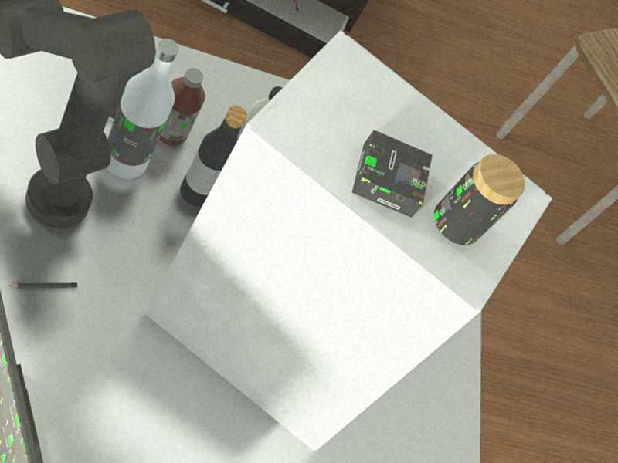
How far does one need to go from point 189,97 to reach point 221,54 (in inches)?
50.66

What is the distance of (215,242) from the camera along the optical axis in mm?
1350

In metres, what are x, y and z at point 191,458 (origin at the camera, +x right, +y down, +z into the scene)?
(-0.172, 0.332, 1.497)

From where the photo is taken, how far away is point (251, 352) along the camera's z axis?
1.483 metres

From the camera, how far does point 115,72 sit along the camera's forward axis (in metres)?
1.270

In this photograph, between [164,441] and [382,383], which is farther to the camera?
[164,441]

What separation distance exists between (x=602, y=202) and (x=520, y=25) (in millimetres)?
863

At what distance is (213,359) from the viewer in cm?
155.9

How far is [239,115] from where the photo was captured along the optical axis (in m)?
1.538

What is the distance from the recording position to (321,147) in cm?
118.8

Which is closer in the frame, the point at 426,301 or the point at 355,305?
the point at 426,301

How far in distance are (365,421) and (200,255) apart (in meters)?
0.431

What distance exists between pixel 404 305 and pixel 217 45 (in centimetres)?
184.6

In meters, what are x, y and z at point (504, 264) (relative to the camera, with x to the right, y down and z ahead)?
(0.229, 0.038, 1.200)

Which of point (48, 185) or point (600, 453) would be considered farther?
point (600, 453)

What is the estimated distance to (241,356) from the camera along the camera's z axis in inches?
59.28

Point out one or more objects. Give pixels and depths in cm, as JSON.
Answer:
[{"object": "bottle", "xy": [142, 114], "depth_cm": 153.9}]

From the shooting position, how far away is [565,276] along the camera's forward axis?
9.725ft
